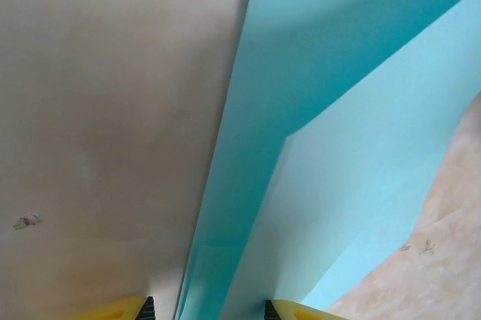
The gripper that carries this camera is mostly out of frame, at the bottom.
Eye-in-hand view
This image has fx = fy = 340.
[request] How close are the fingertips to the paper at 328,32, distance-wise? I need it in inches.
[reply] I estimate 3.1 in.
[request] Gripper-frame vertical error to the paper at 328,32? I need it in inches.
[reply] Go 2.8 in up.
